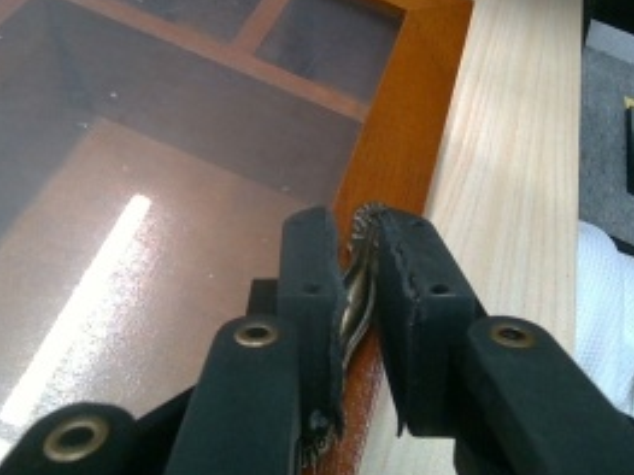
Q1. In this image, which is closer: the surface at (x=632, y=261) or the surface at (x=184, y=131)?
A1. the surface at (x=184, y=131)

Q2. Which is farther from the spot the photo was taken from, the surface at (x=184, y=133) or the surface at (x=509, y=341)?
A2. the surface at (x=184, y=133)

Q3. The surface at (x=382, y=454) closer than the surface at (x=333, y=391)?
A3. no

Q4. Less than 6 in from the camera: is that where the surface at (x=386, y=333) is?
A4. yes

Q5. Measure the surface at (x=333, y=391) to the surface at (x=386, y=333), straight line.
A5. approximately 0.5 in

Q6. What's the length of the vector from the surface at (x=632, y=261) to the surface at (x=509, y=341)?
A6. approximately 12.2 in

